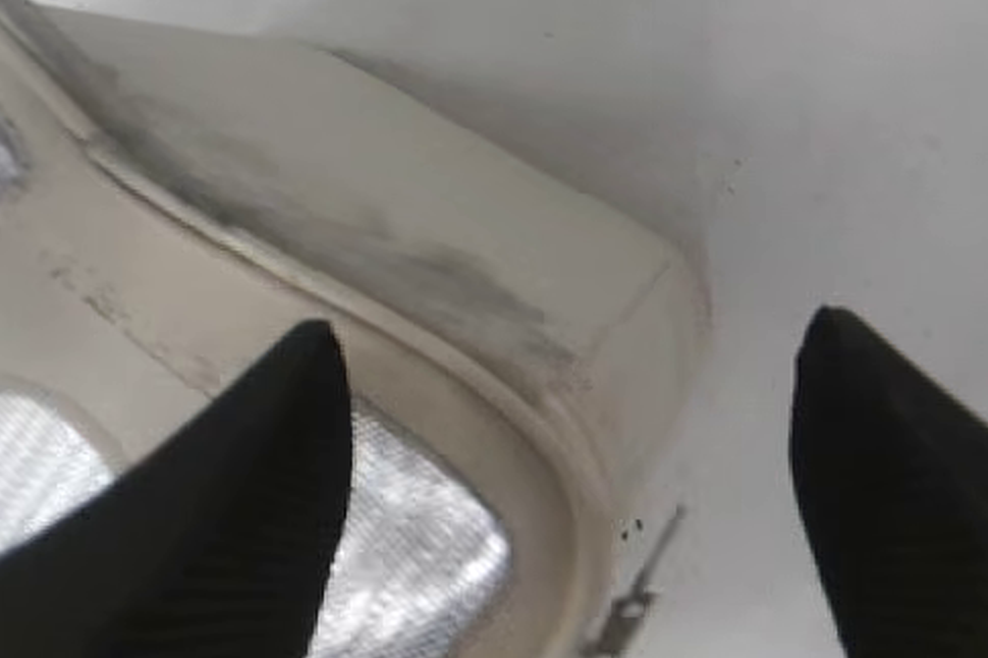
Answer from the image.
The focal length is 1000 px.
**the metal slider at column 620, row 624 less than 100 mm from the end effector fingertips**
Nope.

